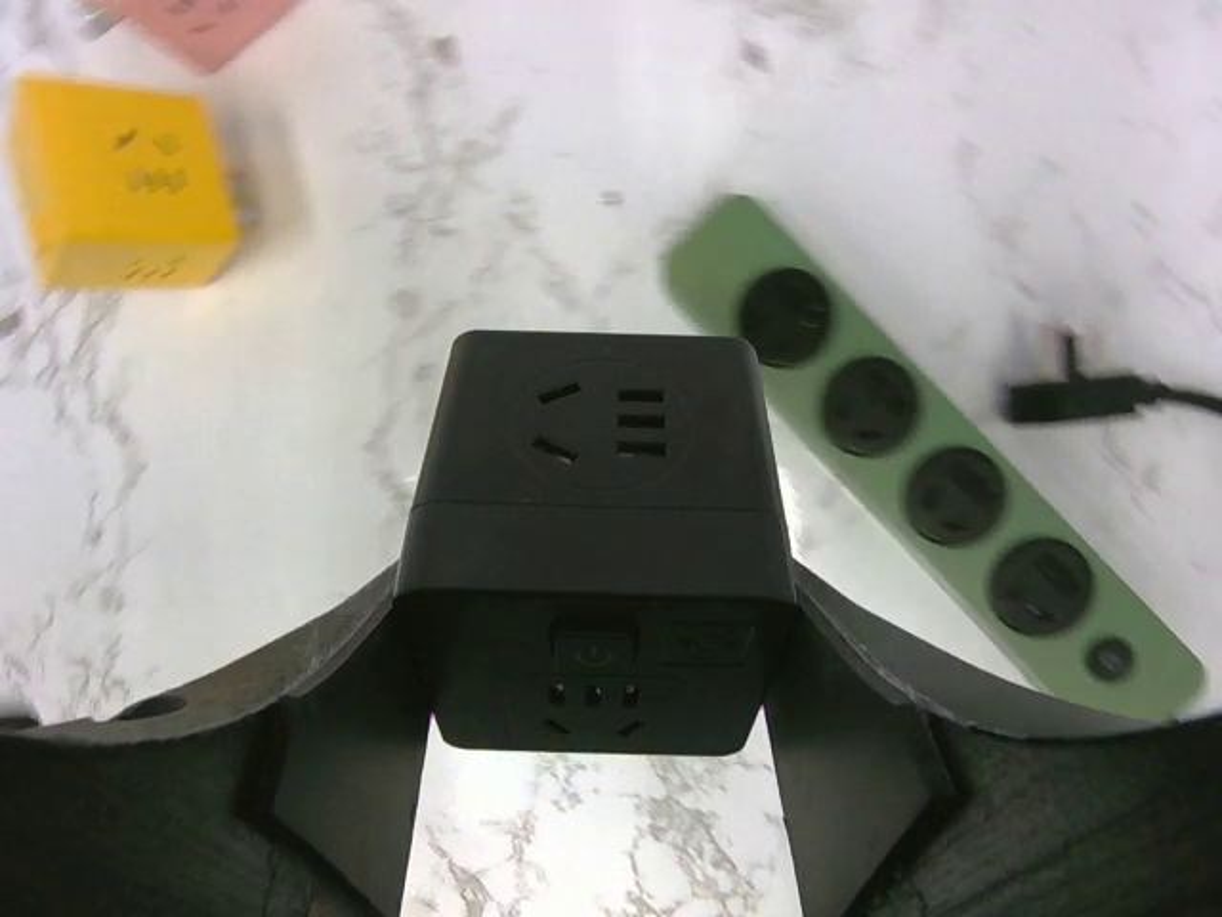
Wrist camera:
Which way should the pink cube at (205, 33) slide to reach the nearer side edge of the photo, right or left? left
Is the sign of range_to(the yellow socket cube at (121, 180)) minus range_to(the black plug cube at (596, 591)) positive or negative? positive
If the camera turned toward the pink cube at (205, 33) and badly overshot, from which edge of the view would the pink cube at (205, 33) leave, left or right? right
Were the black plug cube at (596, 591) and the yellow socket cube at (121, 180) swapped, would the camera then see the black plug cube at (596, 591) to the left or right of the yellow socket cube at (121, 180)? left
Supposing the image were spun a quarter turn twice, would the yellow socket cube at (121, 180) lie to the right or left of the black plug cube at (596, 591)? right
Suppose the pink cube at (205, 33) were placed in the black plug cube at (596, 591)'s spot. Would it appear larger in the camera image than it does now? yes
